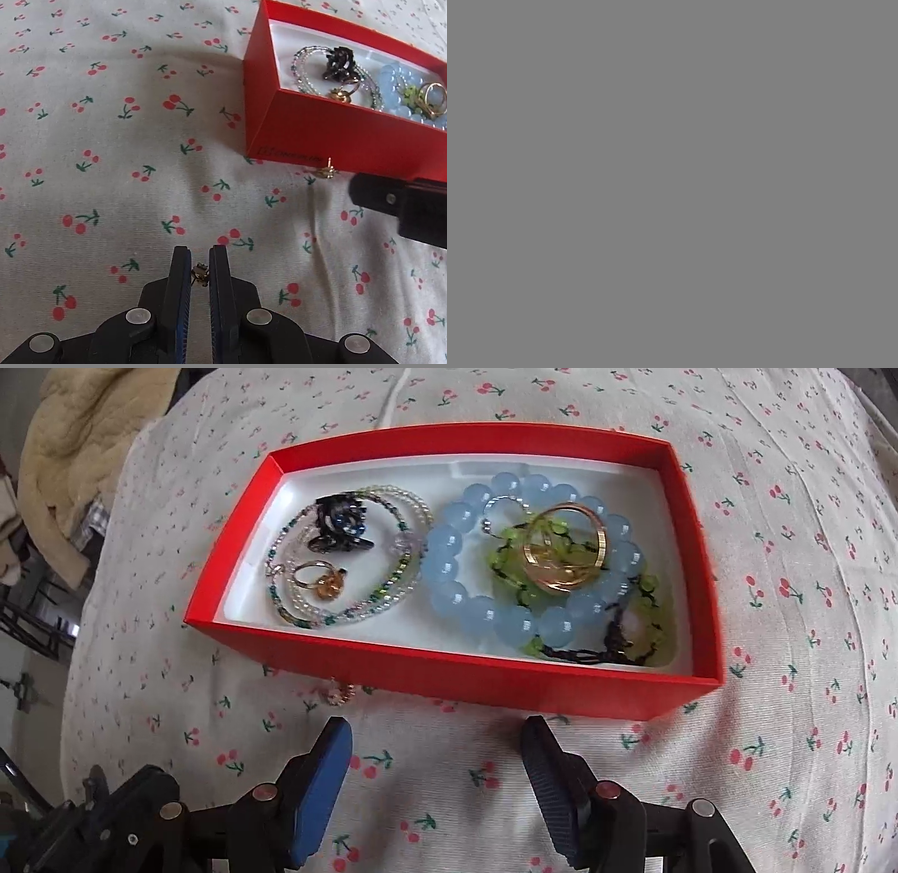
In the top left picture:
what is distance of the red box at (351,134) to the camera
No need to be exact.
Estimated at 6 in.
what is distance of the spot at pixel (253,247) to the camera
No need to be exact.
Estimated at 6 in.
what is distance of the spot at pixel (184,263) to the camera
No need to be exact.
Estimated at 4 in.
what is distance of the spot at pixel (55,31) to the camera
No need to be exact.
Estimated at 8 in.
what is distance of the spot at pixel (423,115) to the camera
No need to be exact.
Estimated at 7 in.
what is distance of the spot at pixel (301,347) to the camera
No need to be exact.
Estimated at 3 in.
